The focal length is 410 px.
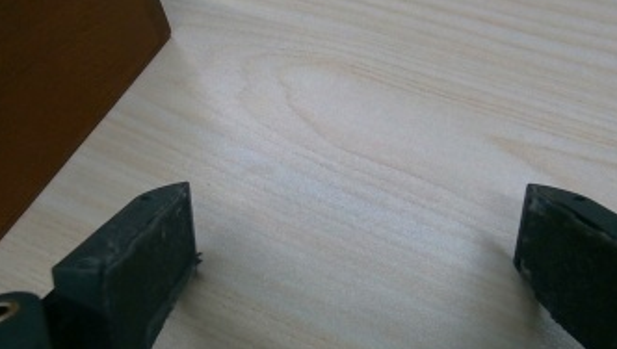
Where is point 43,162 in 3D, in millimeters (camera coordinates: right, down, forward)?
(-72, -3, 111)

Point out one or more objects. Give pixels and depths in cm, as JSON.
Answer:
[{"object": "wall", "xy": [21, 95], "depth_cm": 9.9}]

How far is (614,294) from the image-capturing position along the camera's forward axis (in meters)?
0.062

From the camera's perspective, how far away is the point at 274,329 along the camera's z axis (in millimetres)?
94

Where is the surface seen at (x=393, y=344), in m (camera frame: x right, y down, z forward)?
(0.019, 0.039, 0.091)

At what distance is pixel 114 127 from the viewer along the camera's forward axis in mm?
125

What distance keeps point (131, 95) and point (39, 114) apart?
3.0 centimetres

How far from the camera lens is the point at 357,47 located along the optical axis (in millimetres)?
139

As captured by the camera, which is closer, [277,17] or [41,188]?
[41,188]

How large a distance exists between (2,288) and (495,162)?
5.27 inches

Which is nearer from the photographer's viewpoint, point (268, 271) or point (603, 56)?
point (268, 271)

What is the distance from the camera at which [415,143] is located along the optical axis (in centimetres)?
11.9

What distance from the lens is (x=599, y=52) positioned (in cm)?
13.3

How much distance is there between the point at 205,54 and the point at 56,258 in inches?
3.04

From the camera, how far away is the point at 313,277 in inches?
3.94

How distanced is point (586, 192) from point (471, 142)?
0.109 feet

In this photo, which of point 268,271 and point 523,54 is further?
point 523,54

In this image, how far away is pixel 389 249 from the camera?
0.103 meters
